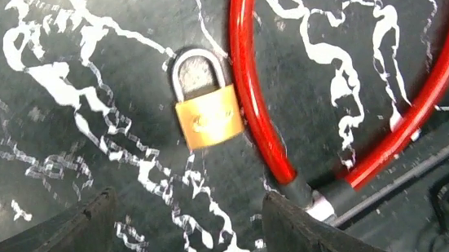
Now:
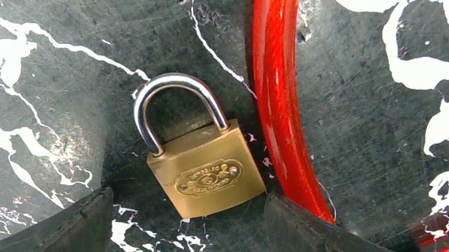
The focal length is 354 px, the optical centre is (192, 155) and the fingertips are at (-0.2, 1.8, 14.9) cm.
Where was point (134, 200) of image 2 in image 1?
[158, 142]
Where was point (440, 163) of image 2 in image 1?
[341, 110]
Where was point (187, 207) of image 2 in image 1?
[196, 140]
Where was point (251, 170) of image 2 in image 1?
[236, 115]
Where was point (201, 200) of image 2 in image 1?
[205, 135]
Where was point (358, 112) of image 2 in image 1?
[293, 76]
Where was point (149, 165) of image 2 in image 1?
[174, 109]
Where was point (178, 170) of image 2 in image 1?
[194, 114]
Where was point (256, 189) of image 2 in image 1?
[238, 128]
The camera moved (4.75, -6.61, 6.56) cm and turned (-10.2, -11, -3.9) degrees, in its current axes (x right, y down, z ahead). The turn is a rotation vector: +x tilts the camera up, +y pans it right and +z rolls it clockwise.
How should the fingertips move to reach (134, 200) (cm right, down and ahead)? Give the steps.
In image 1: (158, 142)
Lens distortion: small
With the camera's turn undone = (158, 142) rotated by (10.2, 11, 3.9) degrees = (229, 78)
Shift in y = 78 − 200 = -122 px
Pixels from centre = 78 − 155 = -77 px
Depth = (focal length × move down − pixels from centre × move ahead) / shift = (354 × (-6.61) − (-77) × 6.56) / (-122) = (-2339.94 − (-505.12)) / (-122) = -1834.82 / (-122) = 15.0 cm
Right of the camera = (x − centre x) × depth / focal length = (134 − 192) × 15.0 / 354 = -2.5 cm
Down from the camera = (y − centre y) × depth / focal length = (200 − 155) × 15.0 / 354 = 1.9 cm
Offset = (right, down, depth) − fingertips = (-2.5, 1.9, 15.0) − (-0.2, 1.8, 14.9) = (-2.3, 0.1, 0.1) cm
Would the fingertips close on that exact spot? maybe
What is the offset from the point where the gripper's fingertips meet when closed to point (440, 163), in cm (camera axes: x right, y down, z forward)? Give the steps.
In image 1: (341, 110)
Lens distortion: small
With the camera's turn undone = (341, 110) rotated by (10.2, 11, 3.9) degrees = (443, 49)
Shift in y = 49 − 163 = -114 px
Pixels from centre = 49 − 155 = -106 px
Depth = (focal length × move down − pixels from centre × move ahead) / shift = (354 × (-6.61) − (-106) × 6.56) / (-114) = (-2339.94 − (-695.36)) / (-114) = -1644.58 / (-114) = 14.4 cm
Right of the camera = (x − centre x) × depth / focal length = (440 − 192) × 14.4 / 354 = 10.1 cm
Down from the camera = (y − centre y) × depth / focal length = (163 − 155) × 14.4 / 354 = 0.3 cm
Offset = (right, down, depth) − fingertips = (10.1, 0.3, 14.4) − (-0.2, 1.8, 14.9) = (10.3, -1.5, -0.5) cm
Would the fingertips close on that exact spot? no
